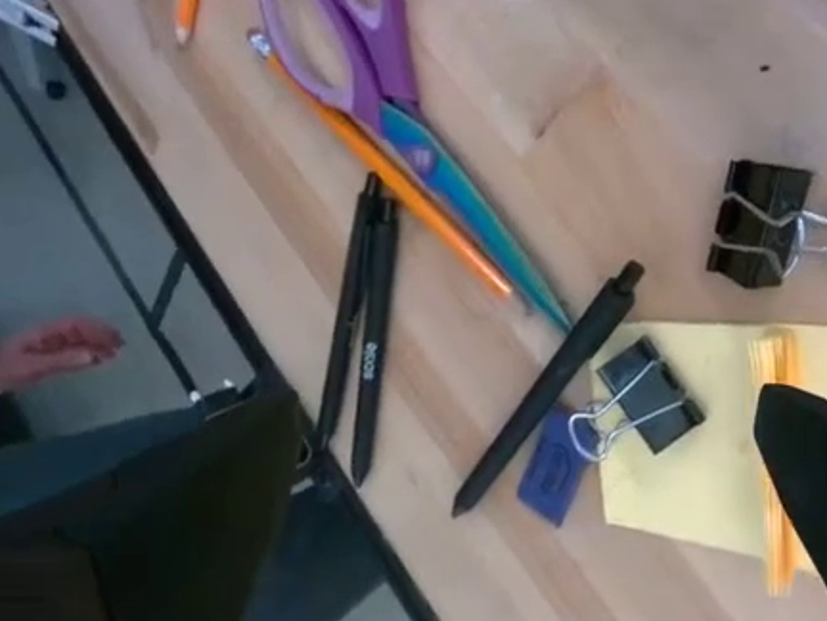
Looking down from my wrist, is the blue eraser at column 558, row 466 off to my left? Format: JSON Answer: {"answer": false}
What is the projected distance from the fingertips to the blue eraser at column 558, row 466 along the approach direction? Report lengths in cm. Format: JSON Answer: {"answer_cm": 10}
